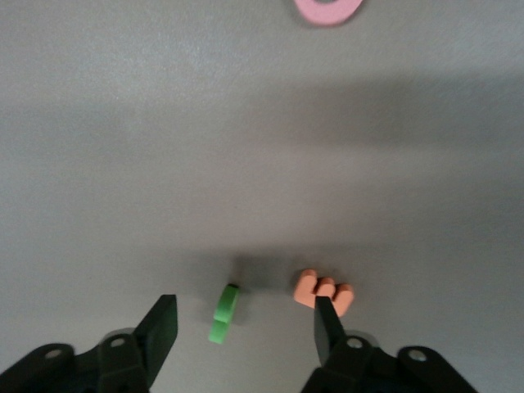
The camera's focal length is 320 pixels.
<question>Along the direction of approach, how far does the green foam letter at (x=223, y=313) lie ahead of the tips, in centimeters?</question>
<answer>2.1</answer>
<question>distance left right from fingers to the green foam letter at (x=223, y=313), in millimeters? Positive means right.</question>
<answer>-14</answer>
